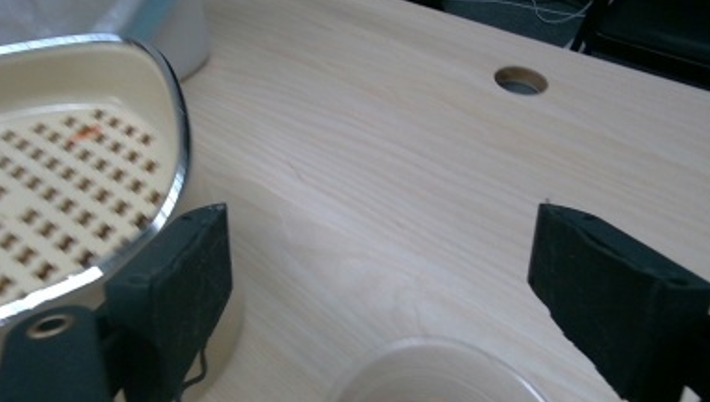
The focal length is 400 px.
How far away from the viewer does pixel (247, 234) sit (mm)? 270 millimeters
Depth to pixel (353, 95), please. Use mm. 372 millimeters
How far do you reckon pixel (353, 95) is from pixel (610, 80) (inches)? 9.9 inches
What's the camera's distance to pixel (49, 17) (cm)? 26.4 centimeters
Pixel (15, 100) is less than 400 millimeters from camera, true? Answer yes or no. yes
